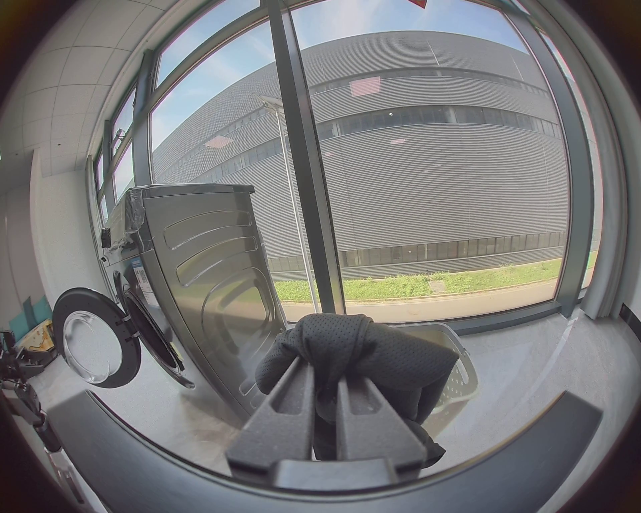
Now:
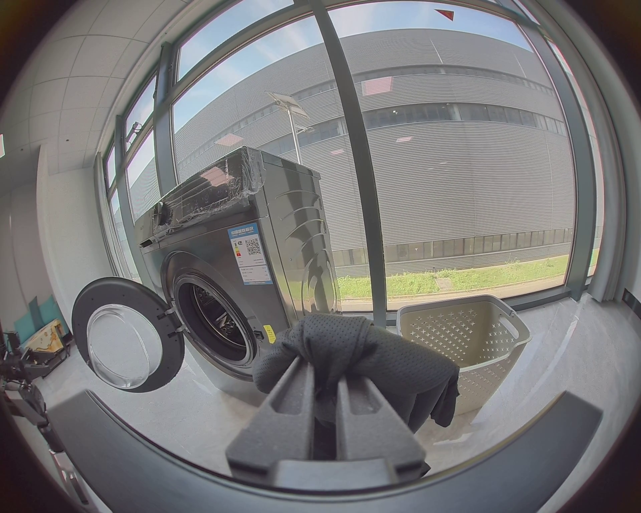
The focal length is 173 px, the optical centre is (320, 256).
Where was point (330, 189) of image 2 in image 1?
[281, 199]
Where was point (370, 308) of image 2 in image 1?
hidden
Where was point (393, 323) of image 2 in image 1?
hidden
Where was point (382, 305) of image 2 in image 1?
hidden
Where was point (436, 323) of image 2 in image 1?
hidden
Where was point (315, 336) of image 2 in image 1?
on the gripper
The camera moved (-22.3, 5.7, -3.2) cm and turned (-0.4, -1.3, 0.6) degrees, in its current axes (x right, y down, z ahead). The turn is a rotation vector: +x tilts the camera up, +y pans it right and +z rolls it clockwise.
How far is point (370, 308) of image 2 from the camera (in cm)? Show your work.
In image 1: hidden, so can't triangulate
Depth by eye: about 100.2 cm
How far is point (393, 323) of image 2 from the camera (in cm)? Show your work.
In image 1: hidden, so can't triangulate
Depth by eye: about 91.4 cm
